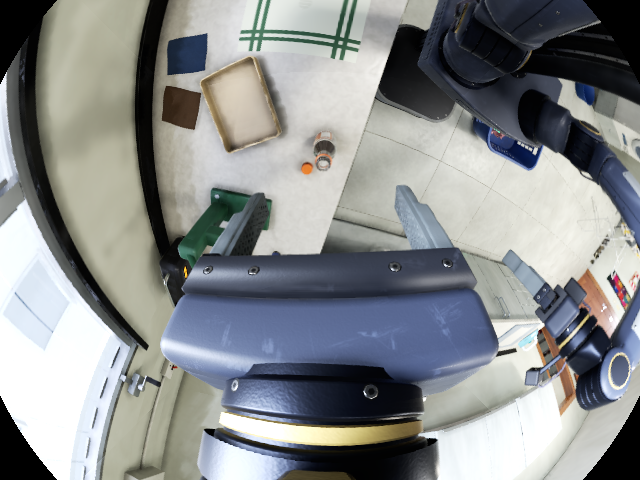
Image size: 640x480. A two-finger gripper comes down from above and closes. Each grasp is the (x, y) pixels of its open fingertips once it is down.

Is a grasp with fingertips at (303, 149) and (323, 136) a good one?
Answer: No

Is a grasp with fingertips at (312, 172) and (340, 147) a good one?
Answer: Yes

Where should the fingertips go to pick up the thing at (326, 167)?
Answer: [[310, 157], [337, 160]]

